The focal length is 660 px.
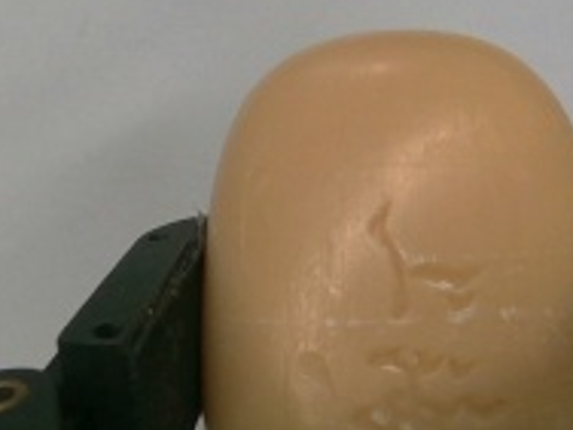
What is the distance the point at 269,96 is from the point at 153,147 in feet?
0.338

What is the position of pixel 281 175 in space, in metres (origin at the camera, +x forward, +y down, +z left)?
(0.082, -0.005, 0.000)

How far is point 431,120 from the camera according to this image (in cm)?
8.0

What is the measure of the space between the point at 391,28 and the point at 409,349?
5.67 inches

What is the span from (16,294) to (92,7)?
3.52 inches

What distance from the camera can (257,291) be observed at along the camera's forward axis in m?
0.078

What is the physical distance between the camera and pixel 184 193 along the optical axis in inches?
7.12

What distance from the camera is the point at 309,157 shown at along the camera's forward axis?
0.267 ft

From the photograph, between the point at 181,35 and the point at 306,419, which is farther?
the point at 181,35

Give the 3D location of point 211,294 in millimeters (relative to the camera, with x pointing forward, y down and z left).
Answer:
(84, 10, 9)

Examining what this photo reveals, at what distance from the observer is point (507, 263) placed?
0.074 metres

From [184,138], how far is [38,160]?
0.040 m

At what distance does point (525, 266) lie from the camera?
0.244 ft

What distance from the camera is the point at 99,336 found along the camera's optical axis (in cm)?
7.0

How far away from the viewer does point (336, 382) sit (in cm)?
7.2

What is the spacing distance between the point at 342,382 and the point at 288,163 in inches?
1.08

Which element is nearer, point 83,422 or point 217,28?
point 83,422

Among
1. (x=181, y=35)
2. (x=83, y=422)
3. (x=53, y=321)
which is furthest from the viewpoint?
(x=181, y=35)

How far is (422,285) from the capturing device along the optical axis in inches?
2.91

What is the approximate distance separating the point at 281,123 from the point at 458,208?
25mm

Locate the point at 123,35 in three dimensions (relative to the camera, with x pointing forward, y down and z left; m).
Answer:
(0.201, -0.053, 0.048)

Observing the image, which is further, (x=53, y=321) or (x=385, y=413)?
(x=53, y=321)

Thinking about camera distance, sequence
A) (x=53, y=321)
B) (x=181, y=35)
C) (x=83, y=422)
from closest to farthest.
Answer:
1. (x=83, y=422)
2. (x=53, y=321)
3. (x=181, y=35)
